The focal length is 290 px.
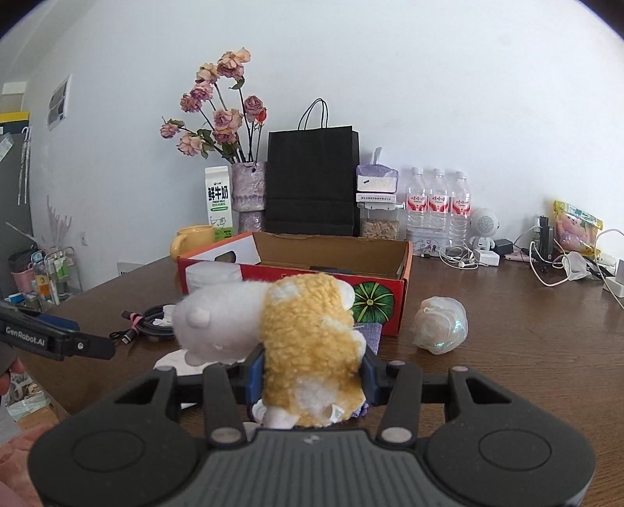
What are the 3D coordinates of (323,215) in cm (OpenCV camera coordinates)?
(2.7, -17.7, 76.2)

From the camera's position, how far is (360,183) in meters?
0.68

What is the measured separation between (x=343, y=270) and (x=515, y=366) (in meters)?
0.36

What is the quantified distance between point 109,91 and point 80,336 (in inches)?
62.36

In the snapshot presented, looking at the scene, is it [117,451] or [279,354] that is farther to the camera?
[279,354]

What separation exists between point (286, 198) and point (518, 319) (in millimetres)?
647

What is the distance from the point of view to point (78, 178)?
1.22 metres

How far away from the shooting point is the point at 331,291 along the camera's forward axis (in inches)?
5.80

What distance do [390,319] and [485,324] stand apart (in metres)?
0.15

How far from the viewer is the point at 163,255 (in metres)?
1.14

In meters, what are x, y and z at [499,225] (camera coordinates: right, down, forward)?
(0.545, -0.164, 0.713)

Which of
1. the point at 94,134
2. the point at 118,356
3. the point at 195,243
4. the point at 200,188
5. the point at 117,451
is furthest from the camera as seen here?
the point at 94,134

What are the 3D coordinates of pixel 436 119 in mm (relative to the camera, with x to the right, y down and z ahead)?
(349, -460, 677)

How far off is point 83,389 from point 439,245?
748 millimetres

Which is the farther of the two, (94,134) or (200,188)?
(94,134)

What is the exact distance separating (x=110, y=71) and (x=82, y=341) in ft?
5.40

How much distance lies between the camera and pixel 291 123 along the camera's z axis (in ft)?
2.65

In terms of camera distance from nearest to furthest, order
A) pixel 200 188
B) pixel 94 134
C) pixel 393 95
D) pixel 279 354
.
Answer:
pixel 279 354 → pixel 393 95 → pixel 200 188 → pixel 94 134

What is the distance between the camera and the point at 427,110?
0.68m

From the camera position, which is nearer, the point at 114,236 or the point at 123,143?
the point at 123,143

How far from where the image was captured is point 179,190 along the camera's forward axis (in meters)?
1.01

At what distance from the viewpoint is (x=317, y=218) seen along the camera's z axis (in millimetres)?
771

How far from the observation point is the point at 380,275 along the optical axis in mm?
533
